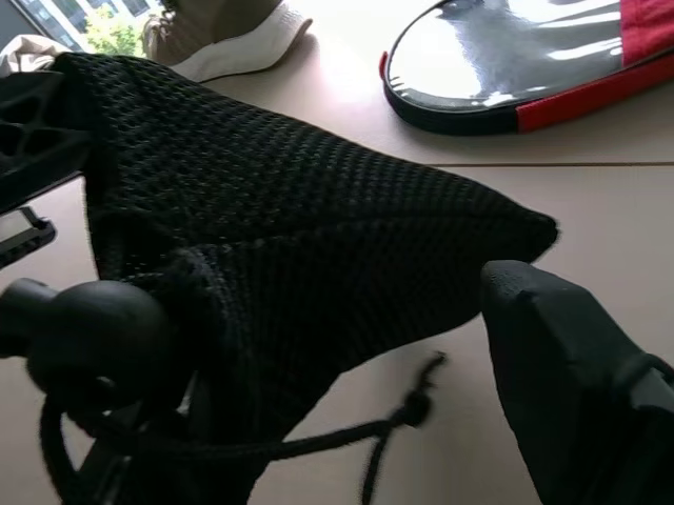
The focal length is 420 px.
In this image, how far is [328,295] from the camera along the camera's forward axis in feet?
0.308

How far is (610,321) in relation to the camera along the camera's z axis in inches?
2.53

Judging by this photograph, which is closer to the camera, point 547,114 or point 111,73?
point 111,73

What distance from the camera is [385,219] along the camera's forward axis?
9.9 centimetres

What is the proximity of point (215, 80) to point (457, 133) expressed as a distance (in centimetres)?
32.5

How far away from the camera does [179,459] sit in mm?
65

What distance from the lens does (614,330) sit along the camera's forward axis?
0.063m

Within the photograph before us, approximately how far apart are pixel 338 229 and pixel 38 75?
0.090 meters

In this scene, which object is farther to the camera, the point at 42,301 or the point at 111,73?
the point at 111,73

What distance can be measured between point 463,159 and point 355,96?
4.88 inches

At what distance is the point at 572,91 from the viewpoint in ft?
0.695

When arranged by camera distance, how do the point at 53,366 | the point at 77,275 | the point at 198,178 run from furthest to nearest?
1. the point at 77,275
2. the point at 198,178
3. the point at 53,366

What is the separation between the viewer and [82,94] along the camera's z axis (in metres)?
0.101

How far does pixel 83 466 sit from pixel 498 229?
115mm

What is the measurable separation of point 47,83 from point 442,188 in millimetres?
107

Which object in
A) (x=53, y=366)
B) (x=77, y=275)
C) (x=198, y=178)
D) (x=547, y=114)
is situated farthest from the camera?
(x=77, y=275)

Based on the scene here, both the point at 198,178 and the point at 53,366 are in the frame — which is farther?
the point at 198,178

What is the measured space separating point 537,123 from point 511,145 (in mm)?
18

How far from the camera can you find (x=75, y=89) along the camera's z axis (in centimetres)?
10.3

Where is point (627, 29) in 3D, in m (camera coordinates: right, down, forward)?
(0.155, -0.118, 0.217)

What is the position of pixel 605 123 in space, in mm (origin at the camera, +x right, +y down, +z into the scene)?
(137, -65, 207)

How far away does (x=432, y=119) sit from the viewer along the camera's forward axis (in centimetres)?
25.9

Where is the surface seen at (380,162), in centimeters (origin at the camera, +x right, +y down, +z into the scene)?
(1.3, -2.5, 11.4)
